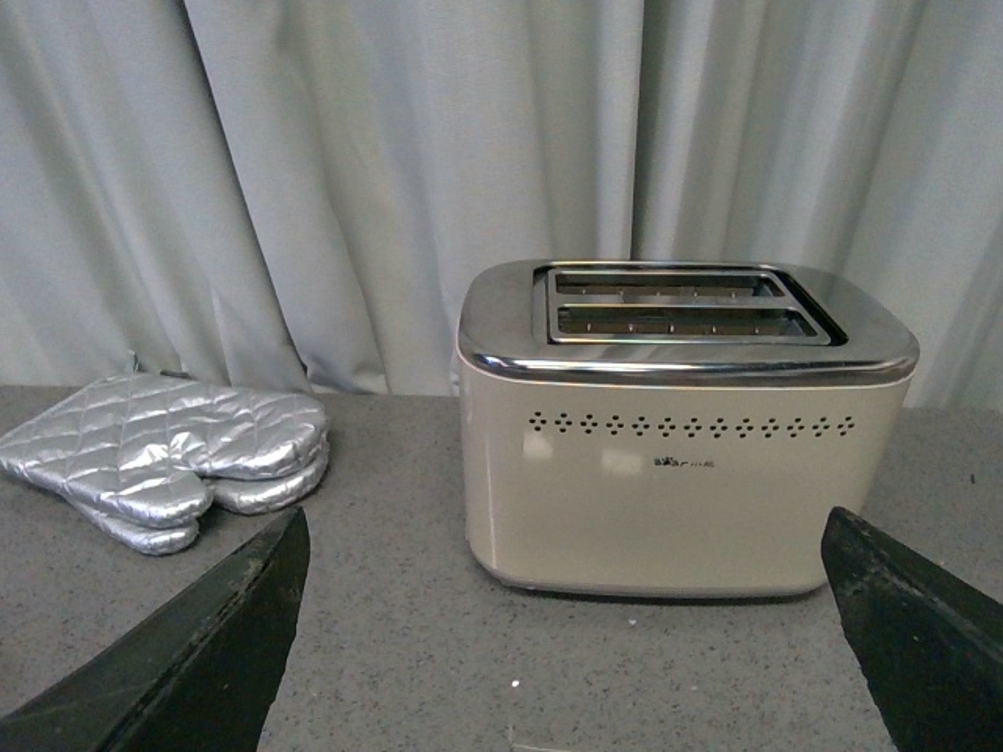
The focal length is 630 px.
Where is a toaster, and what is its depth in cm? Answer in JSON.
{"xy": [674, 419], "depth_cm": 31.9}
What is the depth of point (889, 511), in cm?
47.6
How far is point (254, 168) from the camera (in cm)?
49.3
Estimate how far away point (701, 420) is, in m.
0.319
